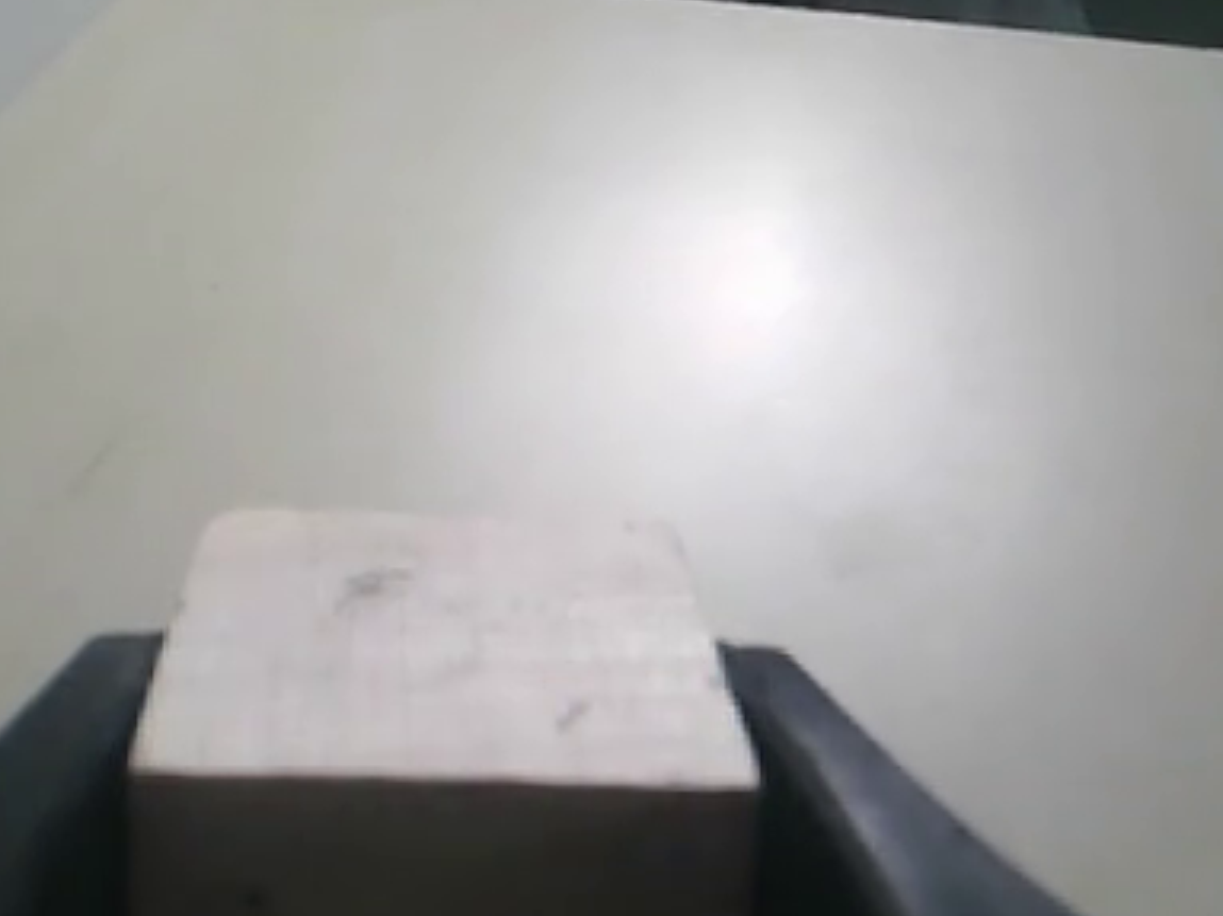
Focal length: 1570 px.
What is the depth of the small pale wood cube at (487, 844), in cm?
9.4
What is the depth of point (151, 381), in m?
0.563
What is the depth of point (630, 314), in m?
0.614
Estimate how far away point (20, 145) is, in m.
0.708
